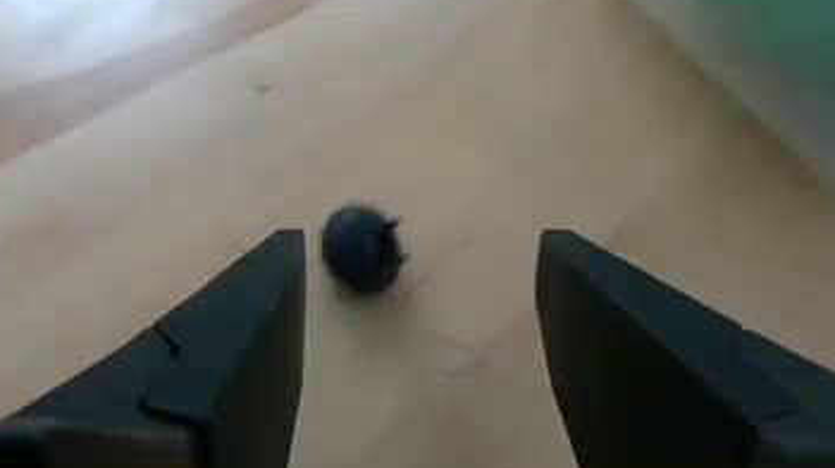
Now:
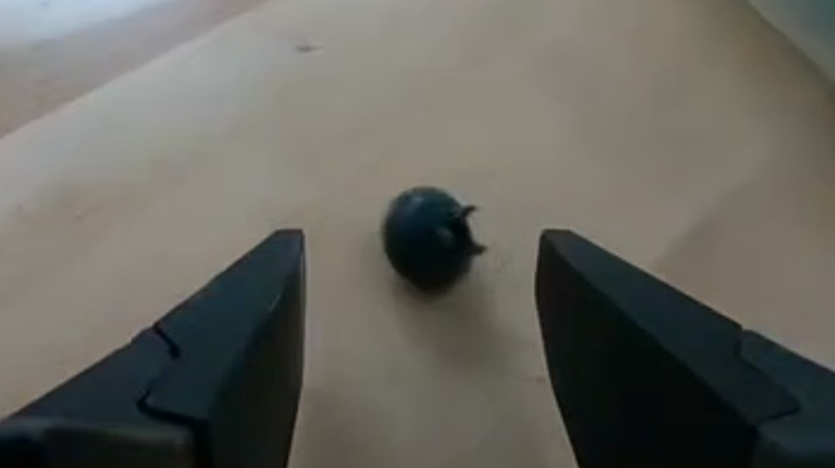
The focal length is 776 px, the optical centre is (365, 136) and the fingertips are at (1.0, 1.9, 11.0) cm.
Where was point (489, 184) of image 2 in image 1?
[418, 203]
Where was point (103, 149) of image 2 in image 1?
[80, 180]
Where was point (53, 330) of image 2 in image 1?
[29, 342]
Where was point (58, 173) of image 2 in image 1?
[39, 202]
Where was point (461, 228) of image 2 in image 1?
[387, 239]
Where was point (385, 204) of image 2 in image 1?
[323, 220]
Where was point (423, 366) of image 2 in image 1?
[354, 365]
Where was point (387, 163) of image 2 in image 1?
[330, 186]
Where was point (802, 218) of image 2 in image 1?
[703, 228]
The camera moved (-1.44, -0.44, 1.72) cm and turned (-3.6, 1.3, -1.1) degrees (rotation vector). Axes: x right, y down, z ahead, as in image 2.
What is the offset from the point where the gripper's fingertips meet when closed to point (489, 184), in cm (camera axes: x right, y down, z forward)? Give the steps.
In image 1: (418, 203)
Lens distortion: small
With the camera's turn undone = (418, 203) rotated by (3.6, -1.3, 1.1) degrees = (399, 155)
Disparity in x = 399 - 489 = -90 px
Pixels from centre = 399 - 365 = 34 px
Depth = (focal length · move right - pixels from centre · move ahead) / disparity = (776 · (-1.44) - 34 · 1.72) / (-90) = (-1117.44 - 58.48) / (-90) = -1175.92 / (-90) = 13.1 cm
Right of the camera = (x - centre x) · depth / focal length = (489 - 365) · 13.1 / 776 = 2.1 cm
Down from the camera = (y - centre y) · depth / focal length = (184 - 136) · 13.1 / 776 = 0.8 cm
Offset = (right, down, depth) - fingertips = (2.1, 0.8, 13.1) - (1.0, 1.9, 11.0) = (1.1, -1.1, 2.1) cm
Between the fingers? no
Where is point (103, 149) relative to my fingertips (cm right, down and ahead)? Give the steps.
In image 1: (80, 180)
Lens distortion: small
With the camera's turn undone = (80, 180) rotated by (3.6, -1.3, 1.1) degrees = (60, 126)
Disparity in x = 60 - 103 = -43 px
Pixels from centre = 60 - 365 = -305 px
Depth = (focal length · move right - pixels from centre · move ahead) / disparity = (776 · (-1.44) - (-305) · 1.72) / (-43) = (-1117.44 - (-524.6)) / (-43) = -592.84 / (-43) = 13.8 cm
Right of the camera = (x - centre x) · depth / focal length = (103 - 365) · 13.8 / 776 = -4.7 cm
Down from the camera = (y - centre y) · depth / focal length = (149 - 136) · 13.8 / 776 = 0.2 cm
Offset = (right, down, depth) - fingertips = (-4.7, 0.2, 13.8) - (1.0, 1.9, 11.0) = (-5.7, -1.7, 2.8) cm
Between the fingers? no
